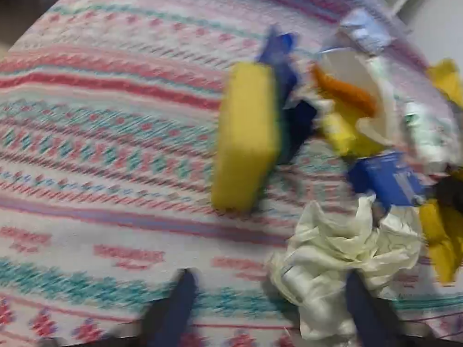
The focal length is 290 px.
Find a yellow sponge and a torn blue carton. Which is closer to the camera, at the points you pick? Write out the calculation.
Yellow sponge: pixel (248, 144), depth ≈ 13.6 cm
Torn blue carton: pixel (384, 173), depth ≈ 21.9 cm
Compare the depths: 13.6 < 21.9
Closer to the camera: yellow sponge
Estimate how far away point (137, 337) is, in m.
0.067
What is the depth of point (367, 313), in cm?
8.6
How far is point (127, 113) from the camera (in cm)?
19.9
